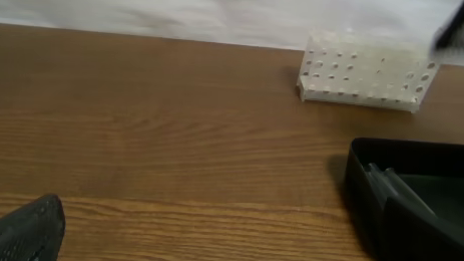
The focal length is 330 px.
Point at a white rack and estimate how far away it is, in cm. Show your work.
Position in the image: (372, 72)
Opposite edges: (301, 65), (433, 78)
Size in the image = sqrt((433 - 301)^2 + (78 - 65)^2) = 133 px
True size: about 19.3 cm
Depth = focal length * true size / size in the image = 330 * 19.3 / 133 = 47.9 cm
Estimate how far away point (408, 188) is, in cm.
34.6
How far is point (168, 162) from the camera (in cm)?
34.3
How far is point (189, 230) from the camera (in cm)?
27.7
